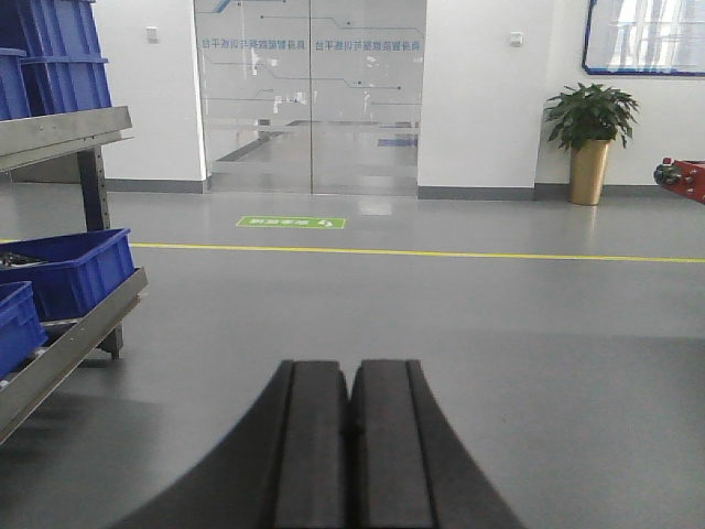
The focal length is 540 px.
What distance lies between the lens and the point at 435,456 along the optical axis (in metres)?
0.089

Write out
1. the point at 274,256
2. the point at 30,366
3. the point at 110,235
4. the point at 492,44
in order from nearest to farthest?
the point at 30,366
the point at 110,235
the point at 274,256
the point at 492,44

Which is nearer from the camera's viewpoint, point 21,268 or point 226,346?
point 21,268

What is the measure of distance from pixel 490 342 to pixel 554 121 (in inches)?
109.80

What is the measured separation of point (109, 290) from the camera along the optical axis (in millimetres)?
1701

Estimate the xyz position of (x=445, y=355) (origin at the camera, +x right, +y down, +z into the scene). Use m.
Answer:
(0.377, 0.418, 1.986)

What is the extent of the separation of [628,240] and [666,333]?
4.262 ft

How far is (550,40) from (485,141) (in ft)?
2.774

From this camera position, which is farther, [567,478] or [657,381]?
[657,381]

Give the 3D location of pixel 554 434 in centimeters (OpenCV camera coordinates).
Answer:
(60.3, 55.1, 156.2)

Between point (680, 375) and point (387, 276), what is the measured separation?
1.296 meters

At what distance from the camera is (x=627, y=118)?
161.06 inches

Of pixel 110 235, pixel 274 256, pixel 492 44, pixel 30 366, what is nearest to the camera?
pixel 30 366

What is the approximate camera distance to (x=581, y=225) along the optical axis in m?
3.669

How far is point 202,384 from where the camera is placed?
70.63 inches

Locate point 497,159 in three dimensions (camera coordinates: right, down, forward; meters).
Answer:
(1.227, -0.636, 4.322)

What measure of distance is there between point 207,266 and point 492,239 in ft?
5.585

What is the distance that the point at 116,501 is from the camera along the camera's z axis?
4.305 ft

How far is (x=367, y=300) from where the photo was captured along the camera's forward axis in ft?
8.041

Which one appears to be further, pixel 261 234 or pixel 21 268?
pixel 261 234

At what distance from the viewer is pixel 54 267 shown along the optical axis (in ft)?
4.972

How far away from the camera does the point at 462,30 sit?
13.369ft

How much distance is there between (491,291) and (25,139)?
197.6 centimetres
